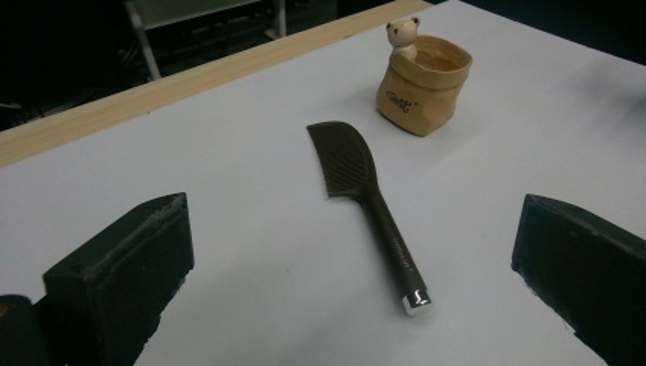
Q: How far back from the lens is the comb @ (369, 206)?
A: Estimated at 0.276 m.
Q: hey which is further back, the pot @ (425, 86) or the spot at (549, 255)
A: The pot @ (425, 86).
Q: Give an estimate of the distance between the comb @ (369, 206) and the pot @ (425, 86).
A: I'd say 0.132 m.
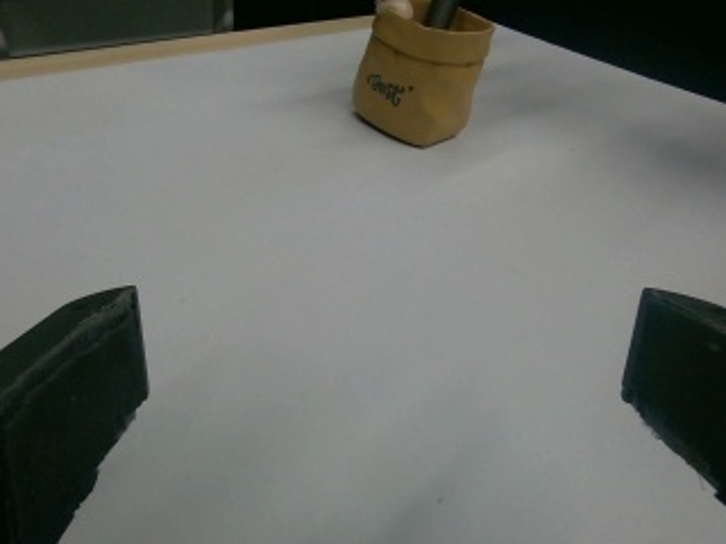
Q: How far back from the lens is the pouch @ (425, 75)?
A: Estimated at 0.312 m.
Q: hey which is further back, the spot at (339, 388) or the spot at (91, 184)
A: The spot at (91, 184).
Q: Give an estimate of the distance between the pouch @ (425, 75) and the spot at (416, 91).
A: I'd say 0.012 m.
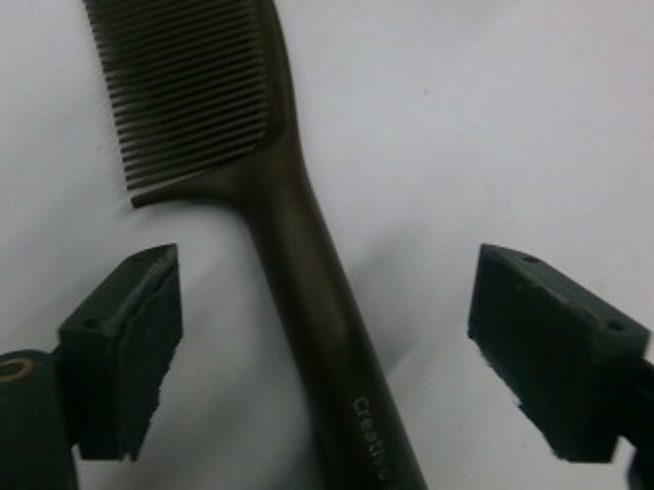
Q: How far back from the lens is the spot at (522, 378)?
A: Estimated at 0.083 m.
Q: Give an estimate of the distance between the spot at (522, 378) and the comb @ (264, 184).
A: I'd say 0.070 m.
